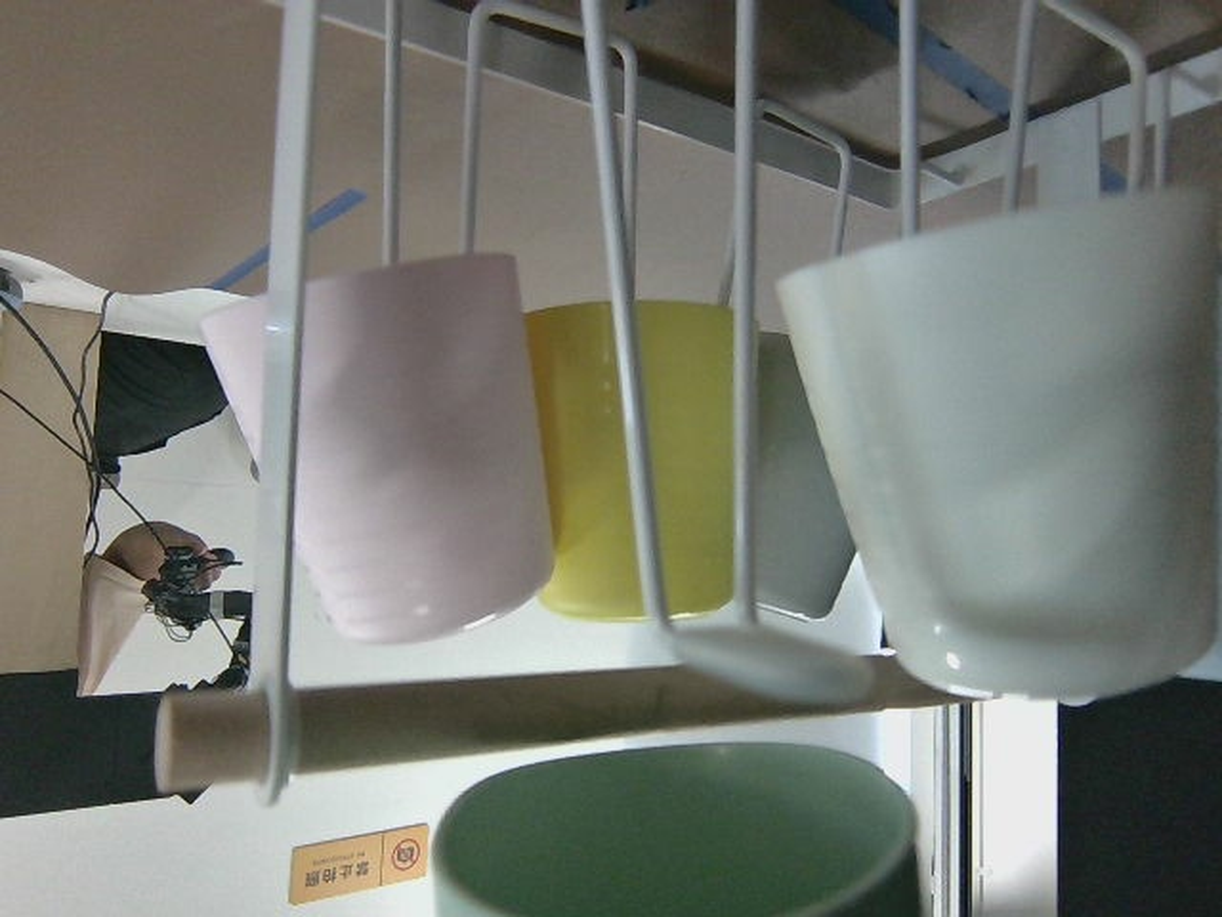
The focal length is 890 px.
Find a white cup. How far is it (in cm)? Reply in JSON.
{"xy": [1011, 438], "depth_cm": 14.1}
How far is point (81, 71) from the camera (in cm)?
26.7
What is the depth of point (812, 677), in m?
0.18
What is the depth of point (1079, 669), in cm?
14.7
